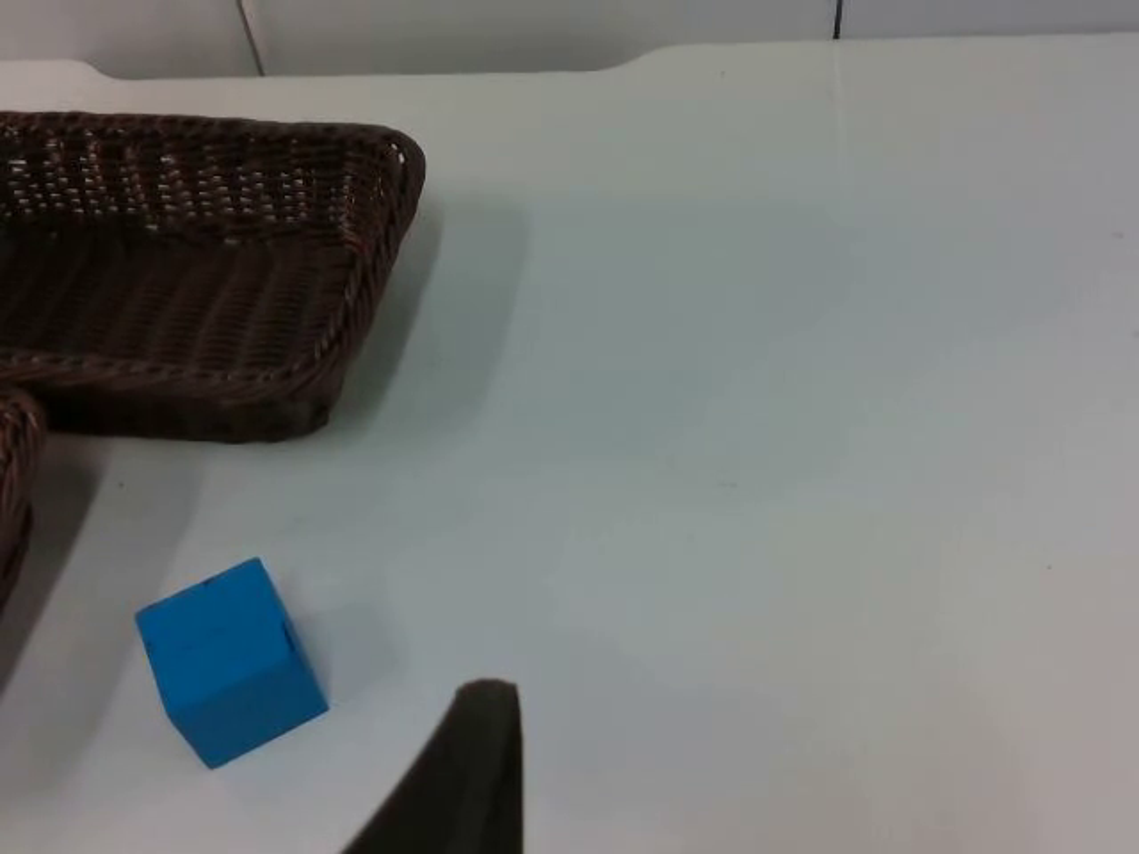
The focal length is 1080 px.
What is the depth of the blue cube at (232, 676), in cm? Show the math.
Physical span ≈ 6.5 cm
Opposite edges: (192, 588), (263, 743)
Apparent span = √((263 - 192)² + (743 - 588)²) = 170 px
Depth = focal length × physical span / apparent span = 1080 × 6.5 / 170 = 41.3 cm
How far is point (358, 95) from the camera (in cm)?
71.1
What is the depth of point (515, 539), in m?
0.47
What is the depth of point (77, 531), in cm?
49.8
